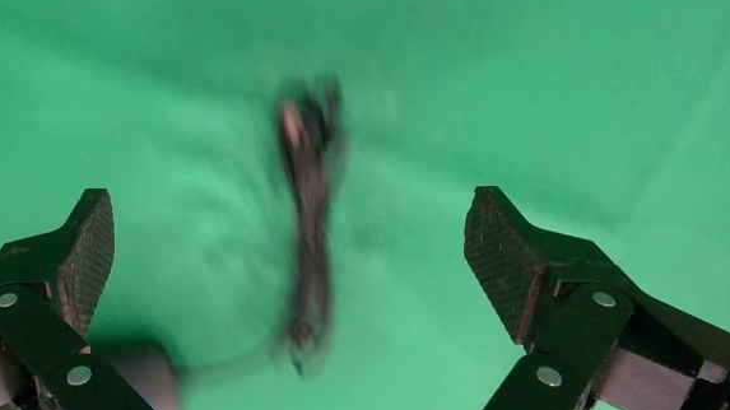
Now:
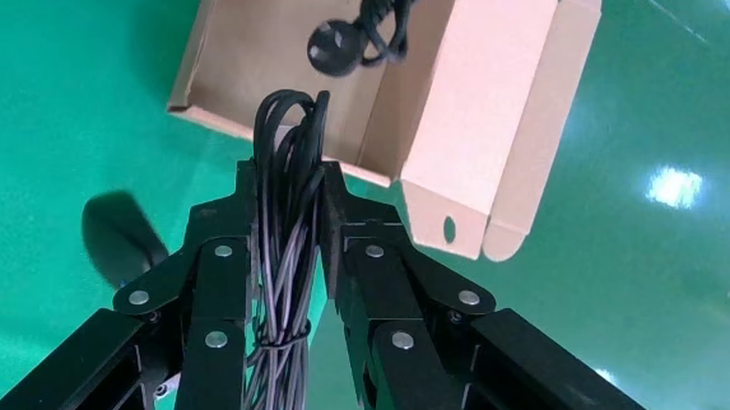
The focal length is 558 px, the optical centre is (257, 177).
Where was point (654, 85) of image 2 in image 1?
out of view
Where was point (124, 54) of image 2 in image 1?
out of view
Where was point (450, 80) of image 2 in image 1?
out of view
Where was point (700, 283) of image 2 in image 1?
out of view
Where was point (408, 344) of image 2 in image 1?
on the gripper
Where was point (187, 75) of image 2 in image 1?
out of view
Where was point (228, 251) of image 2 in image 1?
on the gripper
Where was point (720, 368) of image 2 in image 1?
out of view
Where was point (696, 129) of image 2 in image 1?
out of view
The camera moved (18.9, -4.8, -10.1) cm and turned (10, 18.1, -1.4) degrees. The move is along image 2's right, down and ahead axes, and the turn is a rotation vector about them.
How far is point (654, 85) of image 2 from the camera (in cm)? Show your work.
Match in image 1: out of view, so can't triangulate
Depth by eye ≈ 62.5 cm
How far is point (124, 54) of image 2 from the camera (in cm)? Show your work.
Match in image 1: out of view, so can't triangulate
Depth by eye ≈ 39.5 cm
